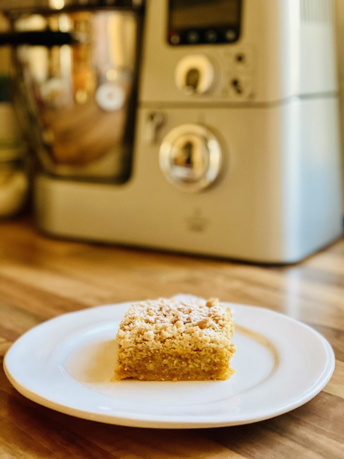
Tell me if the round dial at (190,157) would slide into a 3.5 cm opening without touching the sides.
No
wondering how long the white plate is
19.0 cm
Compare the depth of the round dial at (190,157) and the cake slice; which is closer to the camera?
The cake slice
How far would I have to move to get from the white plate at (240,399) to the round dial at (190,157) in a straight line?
37.6 cm
